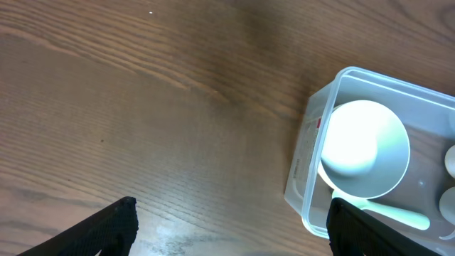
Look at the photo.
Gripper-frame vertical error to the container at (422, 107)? 29 millimeters down
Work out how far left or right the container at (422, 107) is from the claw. 241 millimeters to the right
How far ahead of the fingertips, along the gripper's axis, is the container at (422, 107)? approximately 198 millimeters
